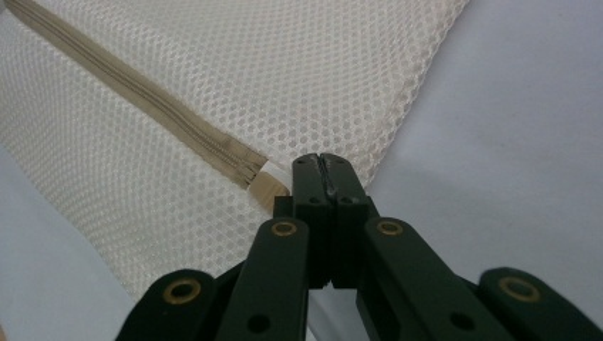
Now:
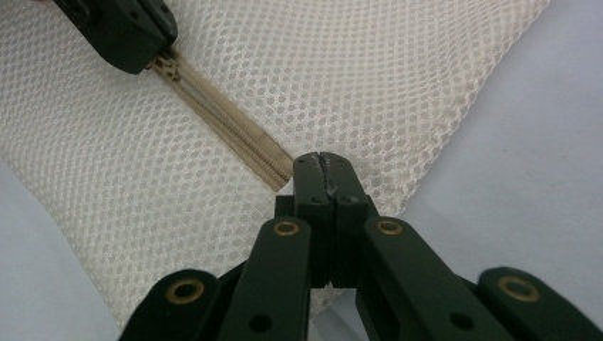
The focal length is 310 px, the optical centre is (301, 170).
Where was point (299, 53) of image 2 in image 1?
[259, 67]
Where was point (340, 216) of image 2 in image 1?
on the gripper
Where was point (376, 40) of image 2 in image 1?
[327, 40]
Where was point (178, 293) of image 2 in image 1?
on the gripper
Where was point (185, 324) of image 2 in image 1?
on the gripper
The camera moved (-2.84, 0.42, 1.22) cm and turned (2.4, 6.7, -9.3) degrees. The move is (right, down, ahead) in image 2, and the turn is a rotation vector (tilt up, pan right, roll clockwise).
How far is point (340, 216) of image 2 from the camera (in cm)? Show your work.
Match in image 1: it moves with the camera, so can't triangulate
Depth by eye ≈ 7.3 cm
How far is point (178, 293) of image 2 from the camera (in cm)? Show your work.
Match in image 1: it moves with the camera, so can't triangulate
Depth by eye ≈ 5.6 cm
